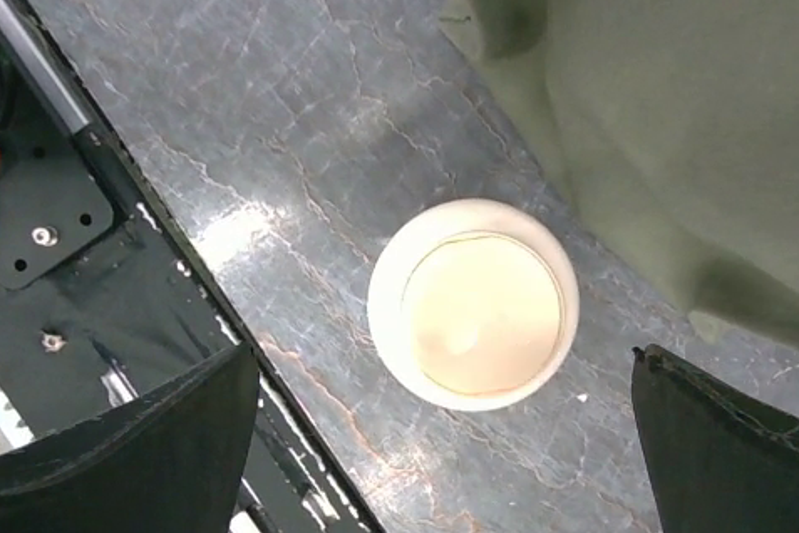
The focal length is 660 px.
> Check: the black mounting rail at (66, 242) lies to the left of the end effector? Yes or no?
Yes
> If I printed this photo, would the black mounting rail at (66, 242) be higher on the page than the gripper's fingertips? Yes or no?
Yes
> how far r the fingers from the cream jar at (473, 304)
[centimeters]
3.4
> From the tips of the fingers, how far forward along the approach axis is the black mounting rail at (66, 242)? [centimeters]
14.3
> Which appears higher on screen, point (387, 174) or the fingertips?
Point (387, 174)
